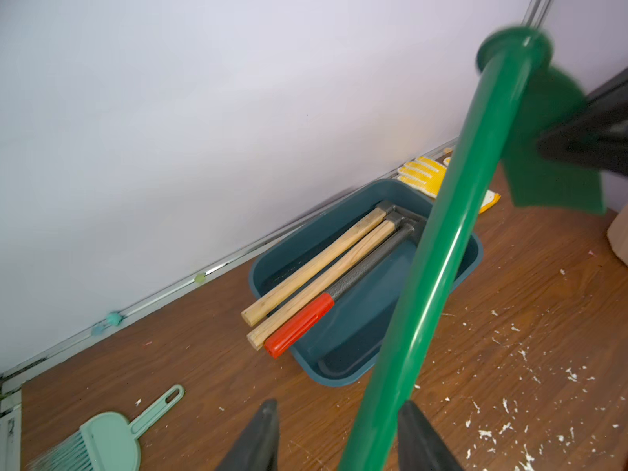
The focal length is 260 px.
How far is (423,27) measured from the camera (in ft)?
1.505

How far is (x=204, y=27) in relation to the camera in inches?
12.71

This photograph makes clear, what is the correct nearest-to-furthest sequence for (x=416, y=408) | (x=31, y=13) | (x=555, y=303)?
(x=416, y=408)
(x=31, y=13)
(x=555, y=303)

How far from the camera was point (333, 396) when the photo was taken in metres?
0.376

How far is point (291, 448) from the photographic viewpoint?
0.345 metres

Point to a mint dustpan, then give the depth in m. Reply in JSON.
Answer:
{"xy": [108, 440], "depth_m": 0.376}

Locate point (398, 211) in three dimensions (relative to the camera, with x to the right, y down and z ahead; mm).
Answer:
(171, -42, 519)

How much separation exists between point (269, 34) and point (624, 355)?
67.0cm

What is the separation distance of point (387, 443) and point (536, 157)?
183mm

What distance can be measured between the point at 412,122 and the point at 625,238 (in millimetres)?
441

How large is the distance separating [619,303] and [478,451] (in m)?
0.357

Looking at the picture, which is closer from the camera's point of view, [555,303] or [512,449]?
[512,449]

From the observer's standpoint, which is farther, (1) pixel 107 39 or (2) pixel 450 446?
(2) pixel 450 446

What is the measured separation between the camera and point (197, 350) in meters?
0.448

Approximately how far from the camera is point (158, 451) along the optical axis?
0.365 m

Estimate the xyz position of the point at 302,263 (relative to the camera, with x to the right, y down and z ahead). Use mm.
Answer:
(-20, 52, 491)

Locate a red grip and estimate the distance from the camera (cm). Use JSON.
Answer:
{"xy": [301, 324], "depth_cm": 35.0}

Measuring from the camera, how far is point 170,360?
1.452 ft

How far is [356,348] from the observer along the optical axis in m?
0.410
